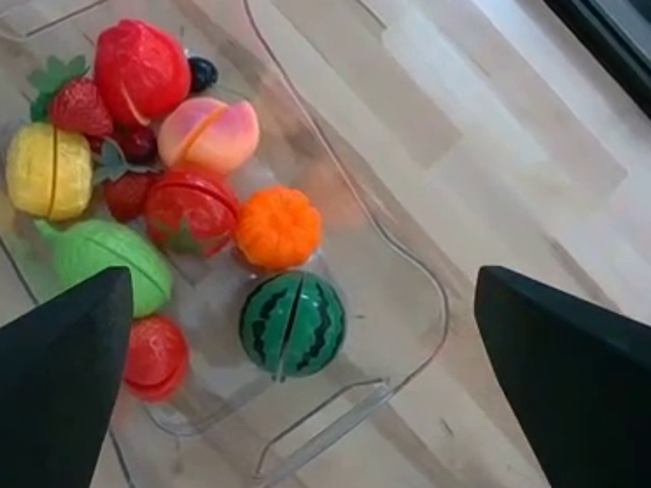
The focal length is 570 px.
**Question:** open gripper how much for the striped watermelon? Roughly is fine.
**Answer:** 57 mm

